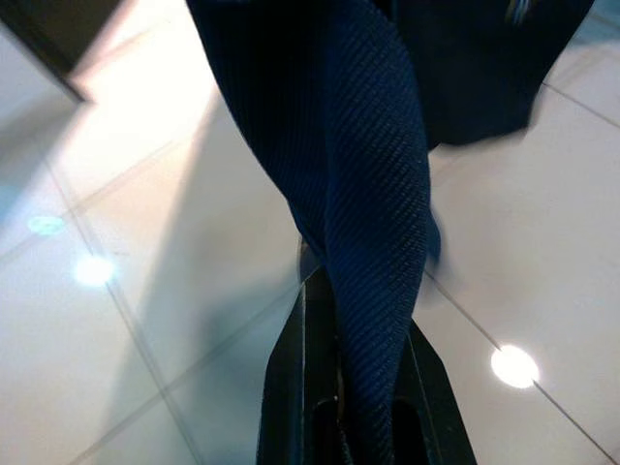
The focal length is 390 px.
the depth at pixel (361, 94)? Measure in cm. Reply in plain English.
Depth: 6.4 cm.

How far from the camera would you say pixel (98, 177) is? Measure in cm. Reply in plain English.
90.7 cm, roughly.

How far away does pixel (332, 200) sit from the point where this was shot? Measure in cm. Reply in plain English.
Looks like 6.8 cm.

Between pixel (276, 285) and pixel (608, 113), what's the distance? Measure in cm. Reply in plain English.
Approximately 78.0 cm.

